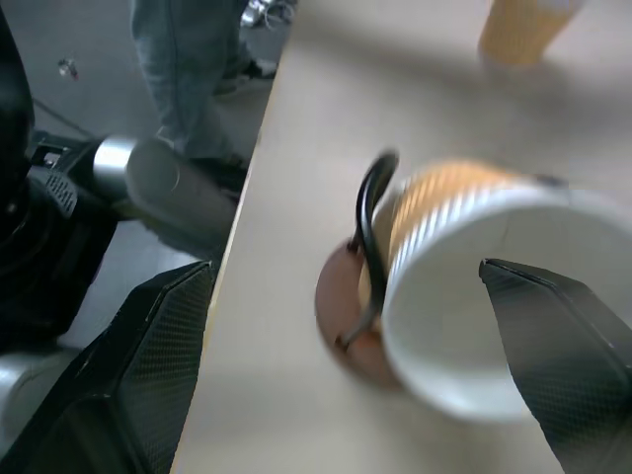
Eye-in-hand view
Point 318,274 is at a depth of twenty-seven centimetres.
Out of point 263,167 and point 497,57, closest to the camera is point 263,167.
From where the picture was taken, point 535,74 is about thirty-six centimetres away.
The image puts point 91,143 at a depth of forty centimetres.
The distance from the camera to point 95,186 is thirty-nine centimetres.
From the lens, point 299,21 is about thirty-seven centimetres away.
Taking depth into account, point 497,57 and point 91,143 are forty-one centimetres apart.
